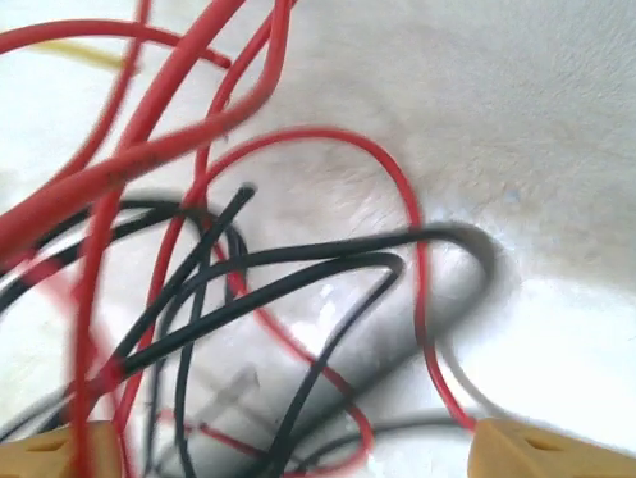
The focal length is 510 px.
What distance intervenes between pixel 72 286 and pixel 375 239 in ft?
0.443

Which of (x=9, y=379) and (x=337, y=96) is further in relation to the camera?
(x=9, y=379)

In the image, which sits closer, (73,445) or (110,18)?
(73,445)

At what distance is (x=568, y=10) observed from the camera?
120 mm

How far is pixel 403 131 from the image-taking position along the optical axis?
0.459ft

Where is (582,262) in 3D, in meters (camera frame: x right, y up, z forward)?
(0.066, -0.006, 0.129)

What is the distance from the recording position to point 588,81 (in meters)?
0.121

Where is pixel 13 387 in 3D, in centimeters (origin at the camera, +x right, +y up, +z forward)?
(-15.3, -7.4, 24.0)

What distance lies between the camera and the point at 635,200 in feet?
0.401

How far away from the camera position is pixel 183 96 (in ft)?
0.541

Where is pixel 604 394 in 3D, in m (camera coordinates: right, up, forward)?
(0.075, -0.041, 0.133)

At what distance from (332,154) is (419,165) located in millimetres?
26

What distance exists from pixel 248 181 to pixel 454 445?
10.4cm

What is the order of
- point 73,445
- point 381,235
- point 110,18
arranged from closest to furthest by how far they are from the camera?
point 73,445 → point 381,235 → point 110,18

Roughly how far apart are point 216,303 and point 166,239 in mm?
30

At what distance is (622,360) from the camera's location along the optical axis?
130 mm

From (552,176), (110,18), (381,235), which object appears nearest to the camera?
(552,176)

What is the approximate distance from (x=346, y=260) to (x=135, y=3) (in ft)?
0.358

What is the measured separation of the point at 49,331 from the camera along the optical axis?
0.719 feet

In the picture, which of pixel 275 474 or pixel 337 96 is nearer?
pixel 337 96

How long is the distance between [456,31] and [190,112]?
0.279ft

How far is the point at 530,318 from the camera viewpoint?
0.137 m

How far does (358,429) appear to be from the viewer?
165mm
